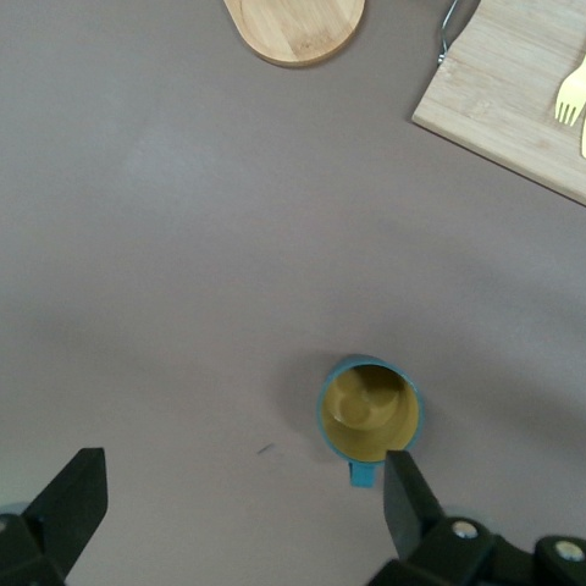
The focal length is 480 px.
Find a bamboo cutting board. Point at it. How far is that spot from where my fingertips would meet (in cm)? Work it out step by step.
Where the fingertips would meet: pixel (245, 477), depth: about 16.4 cm
Bamboo cutting board: pixel (293, 33), depth: about 48.3 cm
Ahead = object depth - fingertip depth = 48.3 - 16.4 = 31.9 cm
Right of the fingertips: about 3.0 cm
Down from the fingertips: about -33.4 cm
Distance = sqrt(ahead^2 + right^2 + down^2) = sqrt(31.9^2 + 3.0^2 + (-33.4)^2) = 46.3 cm
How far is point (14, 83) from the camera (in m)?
0.529
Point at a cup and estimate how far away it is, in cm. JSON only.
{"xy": [370, 405], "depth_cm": 46.4}
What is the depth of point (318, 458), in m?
0.468
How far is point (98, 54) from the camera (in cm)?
51.9
